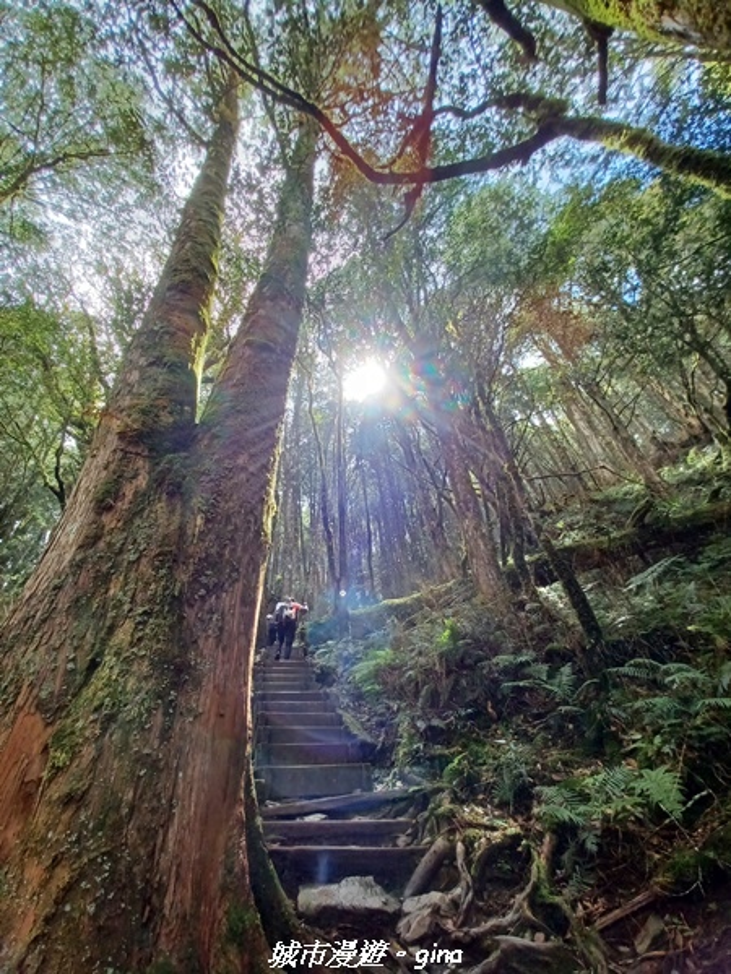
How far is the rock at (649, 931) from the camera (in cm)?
207.0
